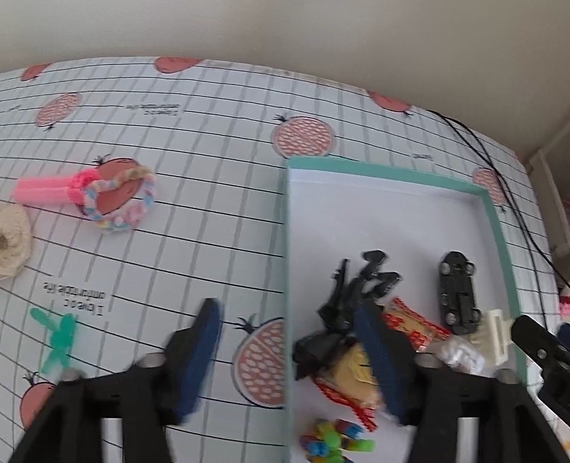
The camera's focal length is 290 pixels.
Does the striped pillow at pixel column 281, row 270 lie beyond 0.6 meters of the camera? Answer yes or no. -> Not found.
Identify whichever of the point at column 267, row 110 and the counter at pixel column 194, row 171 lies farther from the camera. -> The point at column 267, row 110.
